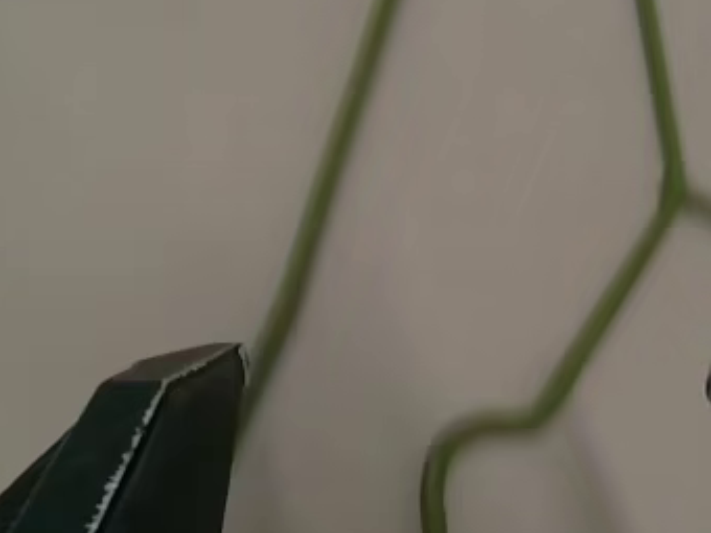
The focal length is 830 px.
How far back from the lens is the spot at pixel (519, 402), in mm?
161
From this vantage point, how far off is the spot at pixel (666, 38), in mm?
228
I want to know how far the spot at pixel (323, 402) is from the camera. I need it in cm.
14.7
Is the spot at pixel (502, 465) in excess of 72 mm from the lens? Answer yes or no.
yes
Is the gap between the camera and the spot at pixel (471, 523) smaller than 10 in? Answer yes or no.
yes
